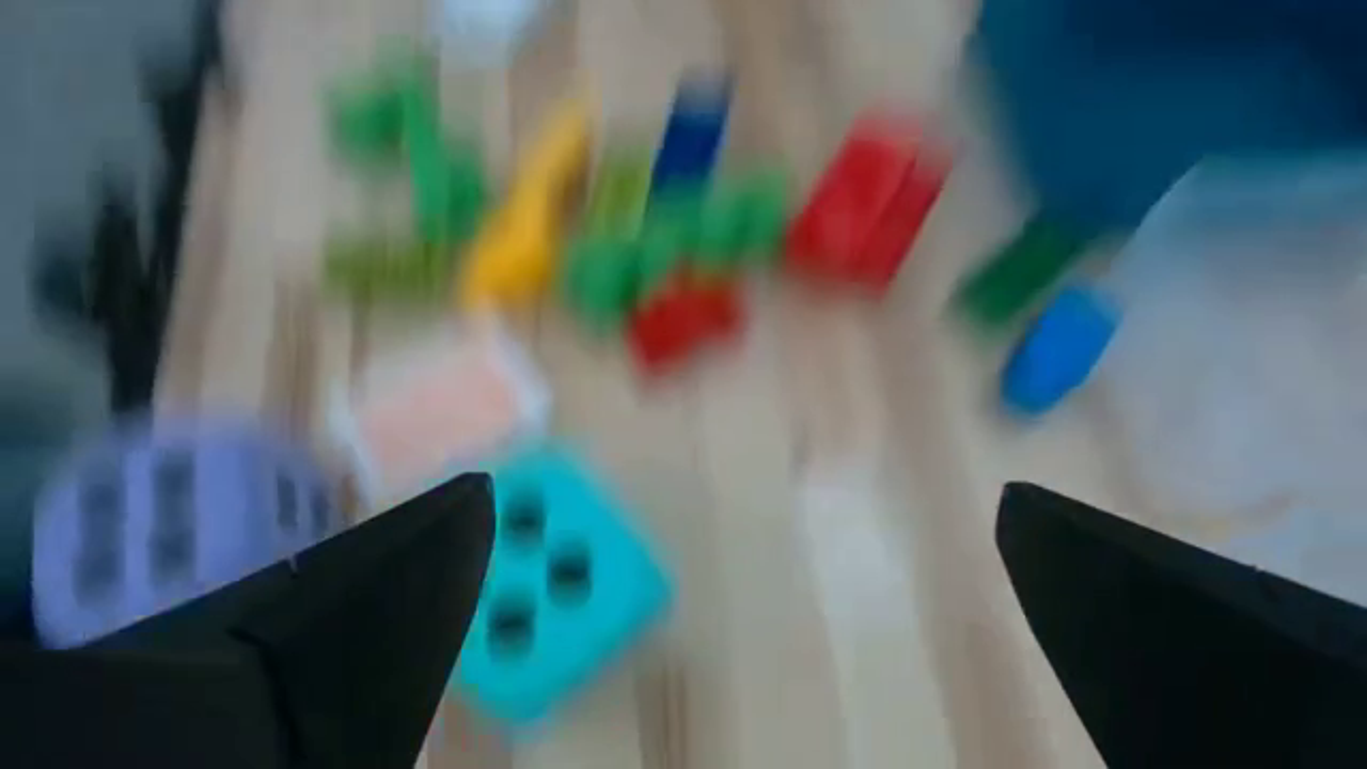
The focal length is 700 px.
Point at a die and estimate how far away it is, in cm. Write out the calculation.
Position in the image: (857, 225)
Opposite edges: (821, 180), (916, 232)
Span in the image = sqrt((916 - 821)**2 + (232 - 180)**2) = 108 px
Actual span ~ 5.9 cm
Depth = focal length * actual span / span in the image = 700 * 5.9 / 108 = 38.2 cm
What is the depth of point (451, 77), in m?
0.456
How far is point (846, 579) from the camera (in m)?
0.325
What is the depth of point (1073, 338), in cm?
34.4
